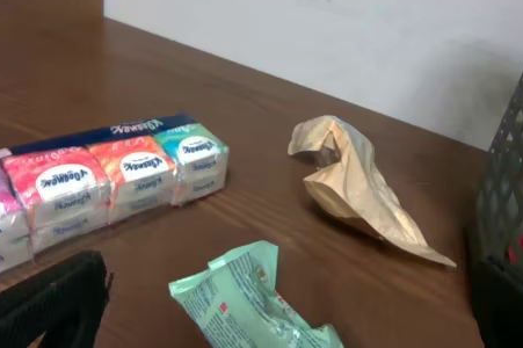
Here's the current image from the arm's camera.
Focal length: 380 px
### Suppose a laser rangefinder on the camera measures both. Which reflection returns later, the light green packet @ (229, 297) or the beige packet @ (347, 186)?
the beige packet

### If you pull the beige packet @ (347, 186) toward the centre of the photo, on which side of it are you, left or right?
left

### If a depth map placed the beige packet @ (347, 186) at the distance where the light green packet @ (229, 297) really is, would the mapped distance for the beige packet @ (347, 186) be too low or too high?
too low

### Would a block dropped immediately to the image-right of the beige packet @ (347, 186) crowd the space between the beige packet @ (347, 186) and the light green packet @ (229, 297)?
no

